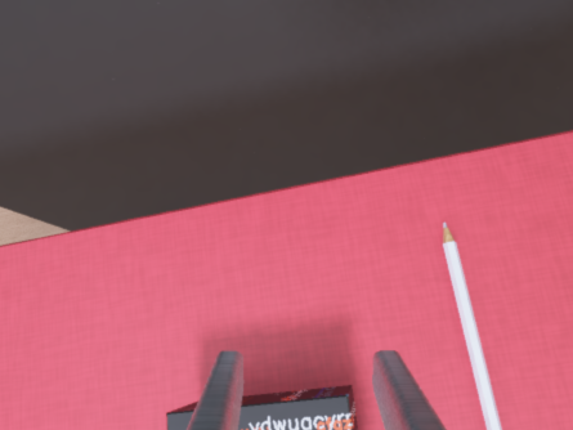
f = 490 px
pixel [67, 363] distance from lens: 0.318 m
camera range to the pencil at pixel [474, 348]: 0.274 m
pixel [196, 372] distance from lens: 0.303 m
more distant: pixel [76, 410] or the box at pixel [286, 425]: pixel [76, 410]
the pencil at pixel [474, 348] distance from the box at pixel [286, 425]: 0.113 m
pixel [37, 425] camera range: 0.312 m
